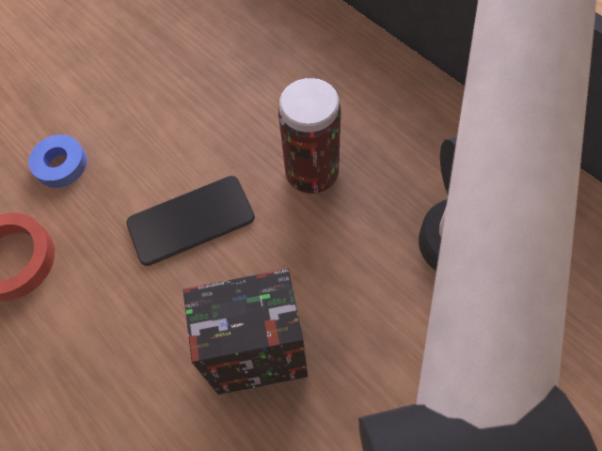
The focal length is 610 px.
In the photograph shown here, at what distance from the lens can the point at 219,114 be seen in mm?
840

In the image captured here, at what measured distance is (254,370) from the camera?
0.61m

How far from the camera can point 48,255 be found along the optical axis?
0.74 meters

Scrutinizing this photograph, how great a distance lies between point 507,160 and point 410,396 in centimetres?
45.7

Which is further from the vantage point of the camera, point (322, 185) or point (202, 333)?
point (322, 185)

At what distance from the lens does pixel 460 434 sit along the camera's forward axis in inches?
9.12

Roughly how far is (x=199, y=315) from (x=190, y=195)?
9.98 inches

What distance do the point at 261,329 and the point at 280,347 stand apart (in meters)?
0.02

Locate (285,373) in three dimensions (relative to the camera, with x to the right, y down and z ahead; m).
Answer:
(-0.016, 0.155, 0.643)

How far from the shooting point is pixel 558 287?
25.2cm

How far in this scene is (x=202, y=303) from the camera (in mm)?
562

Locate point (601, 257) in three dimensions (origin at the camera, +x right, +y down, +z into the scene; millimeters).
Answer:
(347, 38, 727)

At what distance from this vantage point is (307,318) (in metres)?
0.71

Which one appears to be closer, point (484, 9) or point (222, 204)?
point (484, 9)

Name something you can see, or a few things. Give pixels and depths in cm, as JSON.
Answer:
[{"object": "jar", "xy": [310, 134], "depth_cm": 66.1}, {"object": "phone", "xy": [189, 220], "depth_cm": 76.0}]

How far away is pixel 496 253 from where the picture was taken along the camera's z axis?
0.823 feet

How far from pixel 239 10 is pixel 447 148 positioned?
482 millimetres

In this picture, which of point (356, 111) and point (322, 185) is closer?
point (322, 185)
